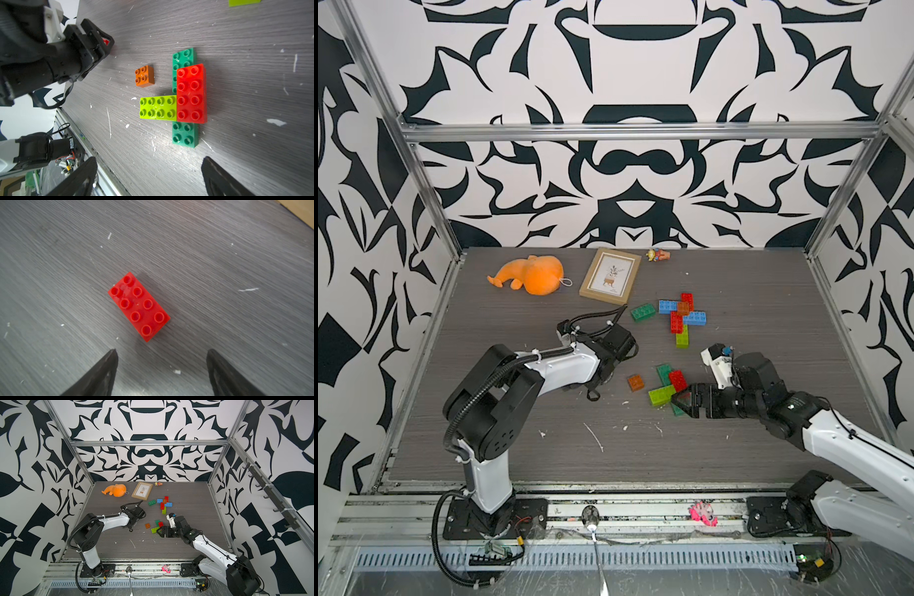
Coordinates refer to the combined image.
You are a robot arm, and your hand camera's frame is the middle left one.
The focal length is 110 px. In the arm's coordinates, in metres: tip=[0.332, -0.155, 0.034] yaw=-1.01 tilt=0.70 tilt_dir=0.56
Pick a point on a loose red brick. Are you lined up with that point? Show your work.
Loose red brick: pixel (139, 306)
Going straight down, the gripper lands at: (159, 350)
Error right in the image ≈ -0.019 m
Error up in the image ≈ 0.041 m
Image right, in the arm's axes = (cos(yaw), sin(yaw)) = (cos(-1.01), sin(-1.01)) = (0.532, -0.847)
Image up, in the arm's axes = (-sin(yaw), cos(yaw)) = (0.847, 0.532)
Move = error right × image right + error up × image up = -0.019 × (0.532, -0.847) + 0.041 × (0.847, 0.532) = (0.025, 0.038) m
New position = tip + move = (0.332, -0.155) + (0.025, 0.038) = (0.357, -0.117) m
Length of the move = √(0.025² + 0.038²) = 0.045 m
Lined up (within 0.02 m)? 0.045 ≥ 0.02, so no
